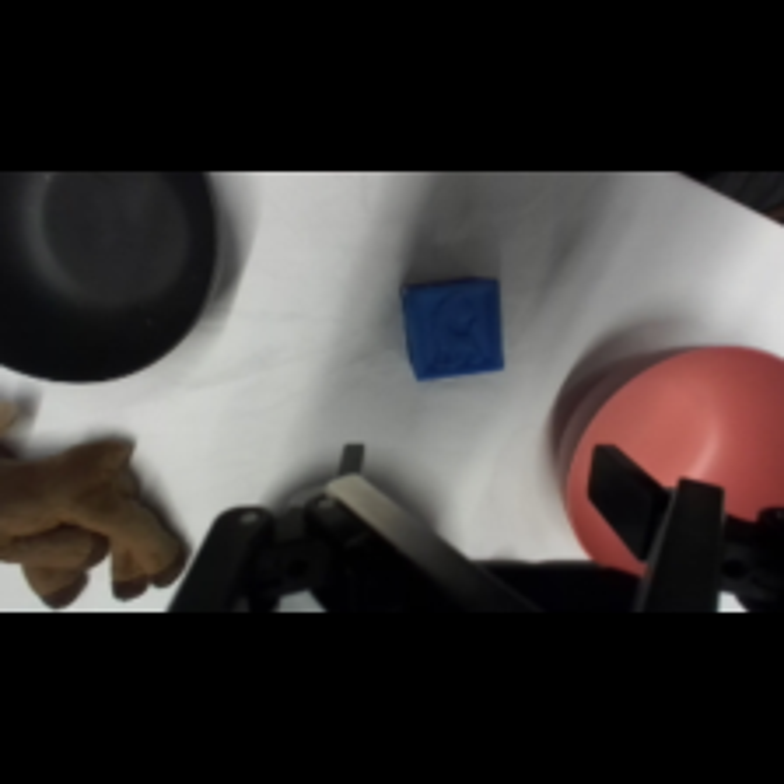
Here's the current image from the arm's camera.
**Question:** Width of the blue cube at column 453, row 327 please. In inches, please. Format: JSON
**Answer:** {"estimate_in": 2.2}

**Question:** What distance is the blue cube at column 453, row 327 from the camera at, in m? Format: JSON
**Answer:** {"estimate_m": 0.255}

